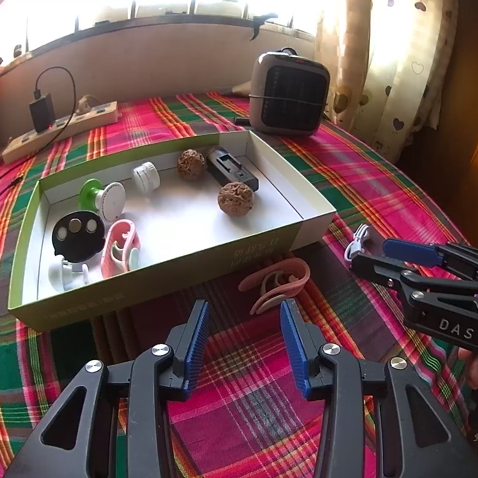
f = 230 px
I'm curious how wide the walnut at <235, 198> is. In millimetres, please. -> Approximately 29 millimetres.
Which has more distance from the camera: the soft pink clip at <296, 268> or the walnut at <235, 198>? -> The farther one is the walnut.
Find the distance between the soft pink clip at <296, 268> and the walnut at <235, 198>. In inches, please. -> My estimate is 2.9 inches.
